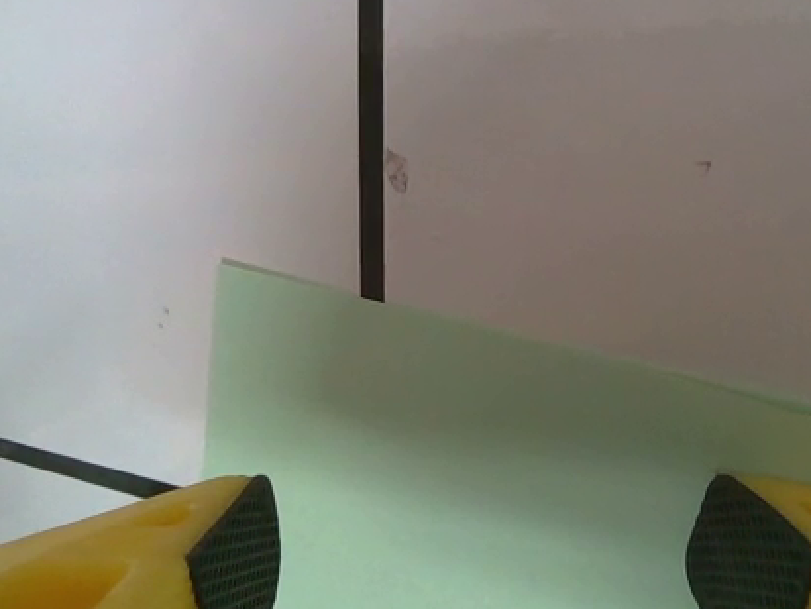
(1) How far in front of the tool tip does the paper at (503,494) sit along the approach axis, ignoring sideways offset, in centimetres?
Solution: 0.9 cm
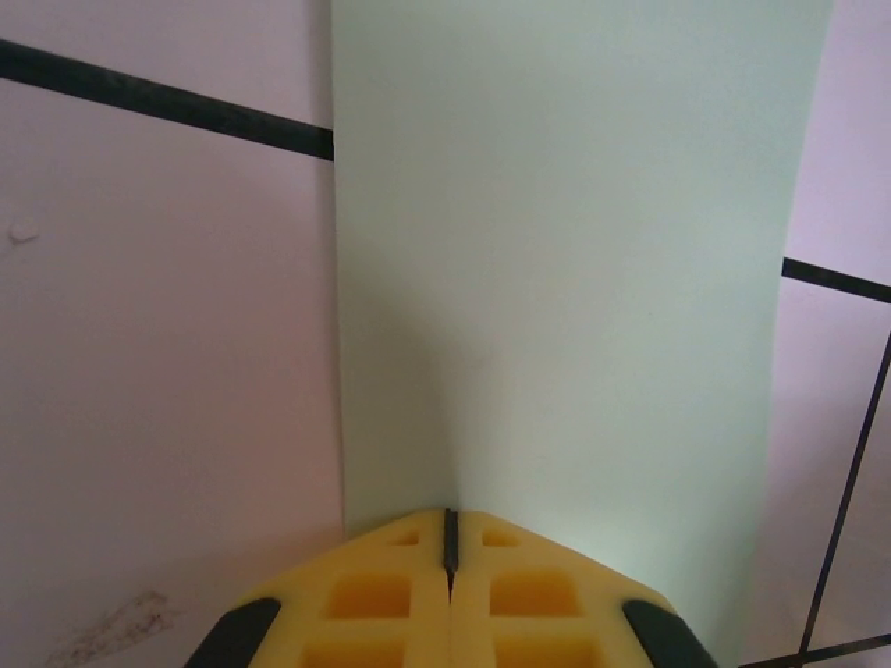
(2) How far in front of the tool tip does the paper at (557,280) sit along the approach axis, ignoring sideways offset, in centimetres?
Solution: 2.0 cm
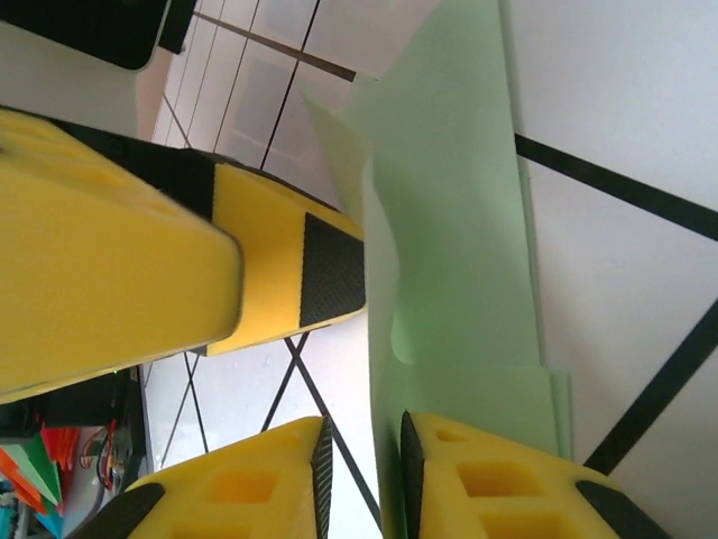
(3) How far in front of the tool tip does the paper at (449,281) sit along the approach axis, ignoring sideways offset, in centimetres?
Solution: 3.1 cm
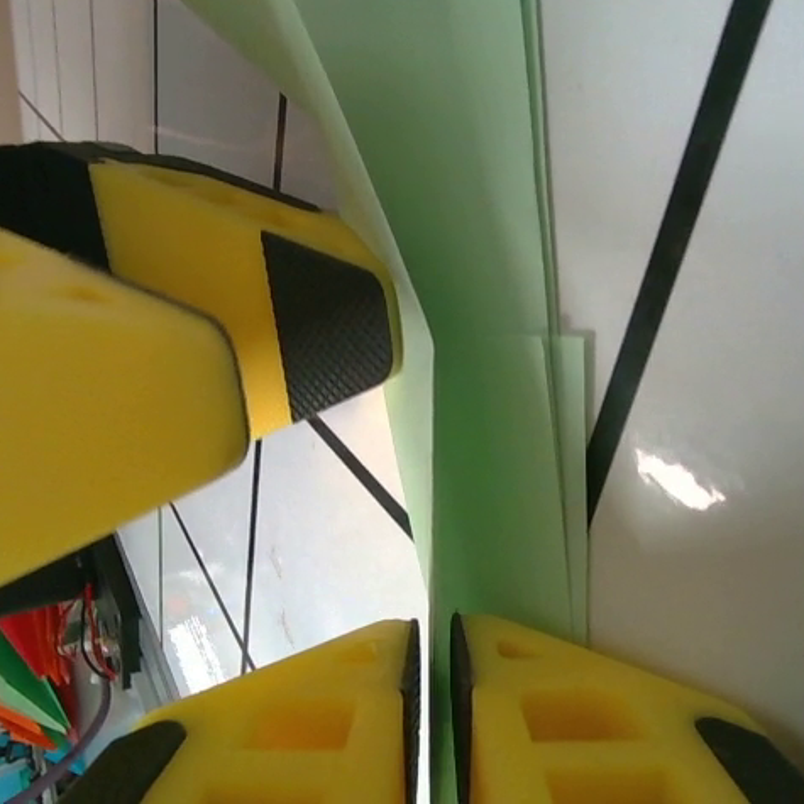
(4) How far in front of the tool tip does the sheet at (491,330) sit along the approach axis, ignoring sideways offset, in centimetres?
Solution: 1.8 cm
